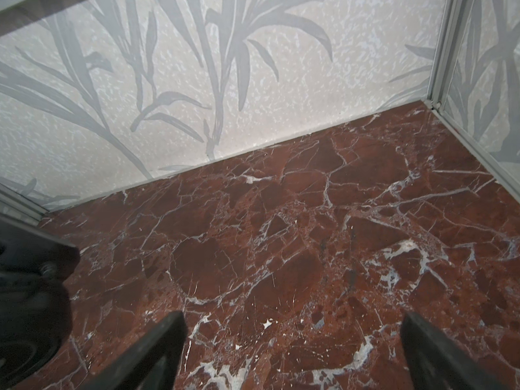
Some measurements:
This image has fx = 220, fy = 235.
left or right of the jaws: the earcup @ (41,294)
Tell me briefly.

The earcup @ (41,294)? left.

